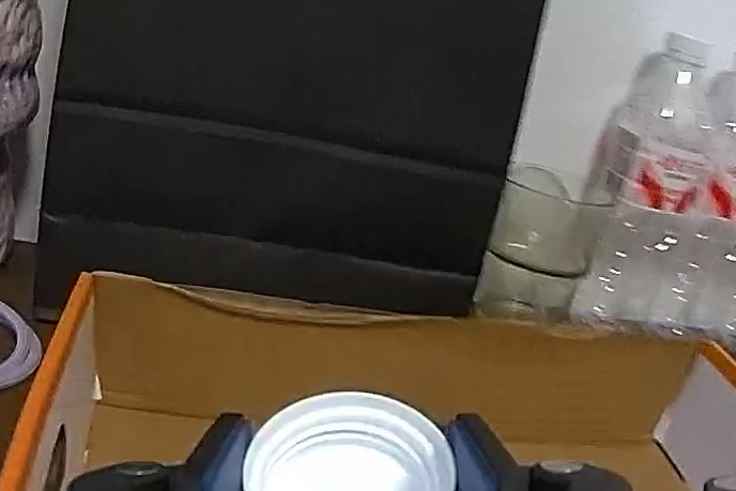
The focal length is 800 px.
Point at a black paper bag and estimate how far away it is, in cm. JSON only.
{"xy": [305, 55], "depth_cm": 41.3}
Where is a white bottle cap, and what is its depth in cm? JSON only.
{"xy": [350, 488], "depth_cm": 12.9}
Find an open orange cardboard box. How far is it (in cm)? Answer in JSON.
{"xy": [380, 365], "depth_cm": 38.2}
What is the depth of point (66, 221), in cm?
42.1
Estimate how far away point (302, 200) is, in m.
0.44
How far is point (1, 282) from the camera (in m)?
0.47
